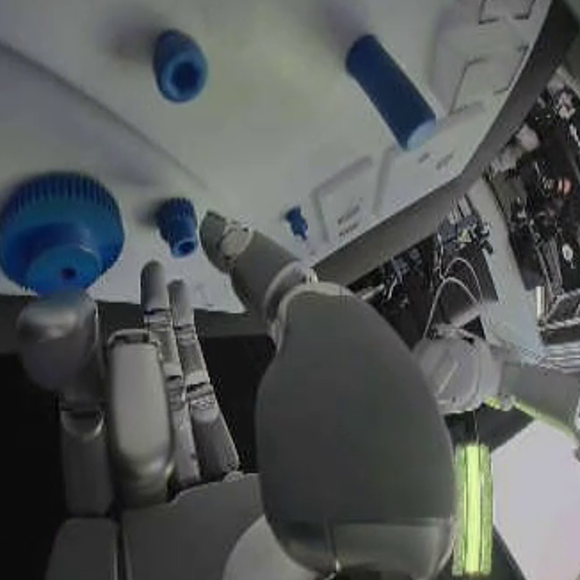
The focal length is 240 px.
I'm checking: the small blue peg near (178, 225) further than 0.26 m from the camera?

no

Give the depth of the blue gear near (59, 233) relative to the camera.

about 0.068 m

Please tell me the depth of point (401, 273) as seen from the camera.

about 1.346 m

